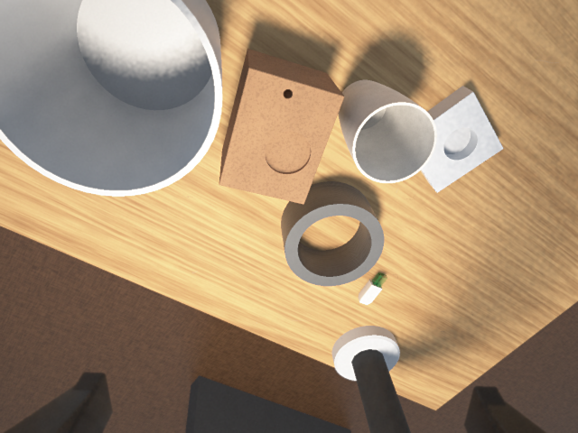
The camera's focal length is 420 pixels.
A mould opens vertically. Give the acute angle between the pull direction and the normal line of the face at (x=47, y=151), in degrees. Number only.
88
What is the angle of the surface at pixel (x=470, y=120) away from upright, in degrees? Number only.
90
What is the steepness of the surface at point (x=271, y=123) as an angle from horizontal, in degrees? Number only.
0
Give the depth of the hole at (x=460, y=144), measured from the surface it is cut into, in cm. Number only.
1.4
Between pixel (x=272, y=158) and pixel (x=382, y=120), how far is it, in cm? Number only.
12.9
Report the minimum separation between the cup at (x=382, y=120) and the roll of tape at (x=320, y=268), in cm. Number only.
5.2
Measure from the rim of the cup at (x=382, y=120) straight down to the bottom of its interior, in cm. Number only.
9.7
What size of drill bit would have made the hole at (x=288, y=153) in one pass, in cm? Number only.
3.7
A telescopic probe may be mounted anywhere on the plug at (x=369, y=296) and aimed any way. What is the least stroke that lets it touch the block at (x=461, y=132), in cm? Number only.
12.4
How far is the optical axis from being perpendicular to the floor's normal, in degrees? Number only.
58
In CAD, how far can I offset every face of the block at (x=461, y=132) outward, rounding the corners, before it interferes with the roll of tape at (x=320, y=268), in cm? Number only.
6.2
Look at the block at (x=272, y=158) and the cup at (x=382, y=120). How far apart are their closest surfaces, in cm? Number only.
1.2
